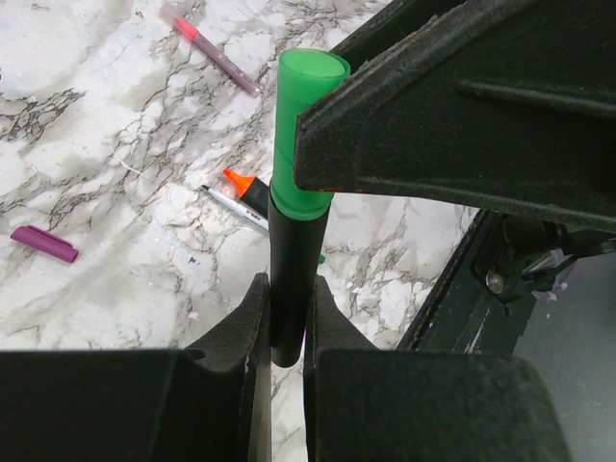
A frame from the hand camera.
What is the true 3D distance from point (271,236) to point (33,168) (cm)? Return JSON.
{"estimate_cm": 27.5}

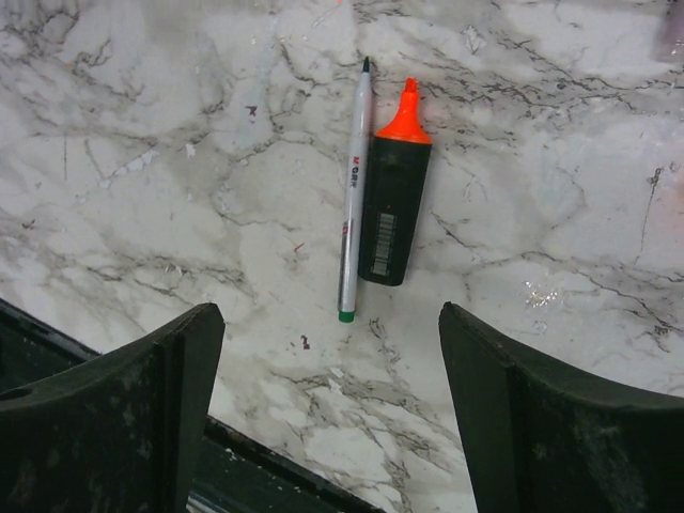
What is the true 3D distance from point (453,283) to point (544,106) (cm)? Return JSON.
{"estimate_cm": 9.3}

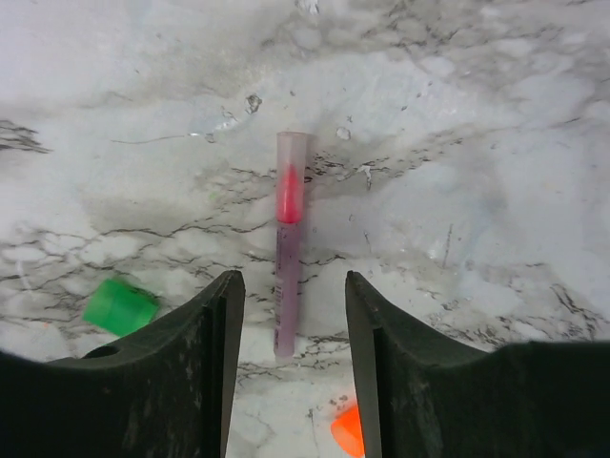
What is the true 3D distance from point (23,124) to point (400,45) (cm)? Return JSON.
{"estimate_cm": 17.4}

